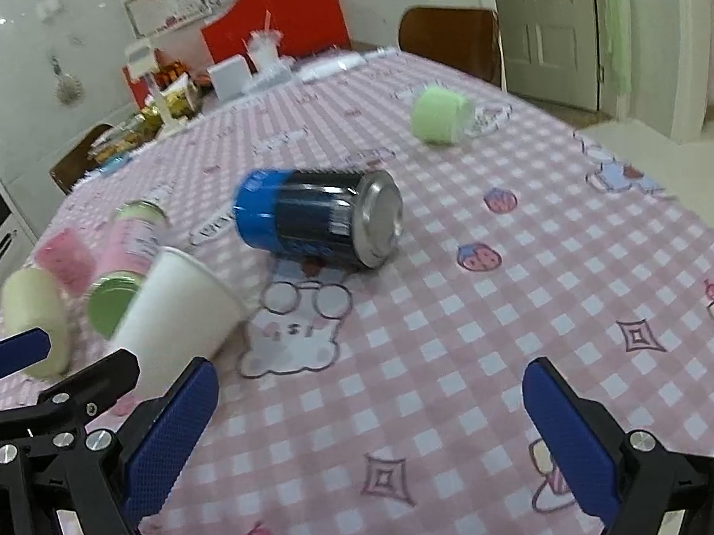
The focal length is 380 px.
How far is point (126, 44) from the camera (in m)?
0.95
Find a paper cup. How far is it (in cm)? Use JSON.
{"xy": [183, 316], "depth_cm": 19.9}
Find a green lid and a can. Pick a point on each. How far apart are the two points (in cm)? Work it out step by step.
Green lid: at (110, 296), depth ≈ 22.8 cm
Can: at (334, 215), depth ≈ 22.9 cm
Difference across the image ≈ 17.3 cm
Depth difference = 22.9 − 22.8 = 0.1 cm
Distance = √(difference across the image² + depth difference²) = √(17.3² + 0.1²) = 17.3 cm
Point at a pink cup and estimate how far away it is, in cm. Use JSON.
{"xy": [66, 257], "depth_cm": 31.5}
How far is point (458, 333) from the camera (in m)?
0.21
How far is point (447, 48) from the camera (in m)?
0.76
